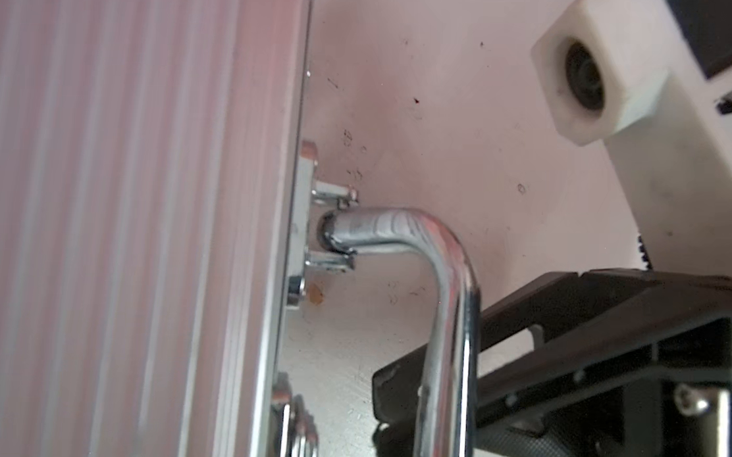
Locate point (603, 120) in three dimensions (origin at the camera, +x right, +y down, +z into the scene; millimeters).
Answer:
(60, -25, 109)

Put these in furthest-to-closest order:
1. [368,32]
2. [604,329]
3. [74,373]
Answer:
[368,32] > [604,329] > [74,373]

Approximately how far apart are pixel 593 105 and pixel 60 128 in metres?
0.112

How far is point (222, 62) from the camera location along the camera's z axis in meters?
0.078

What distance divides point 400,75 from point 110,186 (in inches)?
6.27

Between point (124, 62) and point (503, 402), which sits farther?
point (503, 402)

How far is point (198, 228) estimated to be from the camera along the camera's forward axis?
0.074 metres

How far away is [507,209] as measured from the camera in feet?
0.744

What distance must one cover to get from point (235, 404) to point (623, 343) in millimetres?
78

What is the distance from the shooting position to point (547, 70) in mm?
121

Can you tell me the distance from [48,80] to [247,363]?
0.158ft

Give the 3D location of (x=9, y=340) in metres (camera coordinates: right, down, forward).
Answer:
(-0.050, 0.015, 0.068)

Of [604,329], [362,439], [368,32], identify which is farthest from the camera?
[368,32]

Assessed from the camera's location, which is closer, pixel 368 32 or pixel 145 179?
pixel 145 179

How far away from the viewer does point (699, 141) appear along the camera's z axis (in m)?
0.102

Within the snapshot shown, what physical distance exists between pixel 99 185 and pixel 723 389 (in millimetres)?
116

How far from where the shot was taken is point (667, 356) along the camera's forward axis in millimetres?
86

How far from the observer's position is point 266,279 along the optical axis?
0.076 m

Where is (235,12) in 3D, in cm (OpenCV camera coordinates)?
(-2.0, -3.2, 8.0)

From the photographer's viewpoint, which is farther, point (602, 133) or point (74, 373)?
point (602, 133)

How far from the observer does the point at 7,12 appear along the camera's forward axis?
74 millimetres

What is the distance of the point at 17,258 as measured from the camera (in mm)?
70

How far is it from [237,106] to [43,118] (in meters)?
0.027
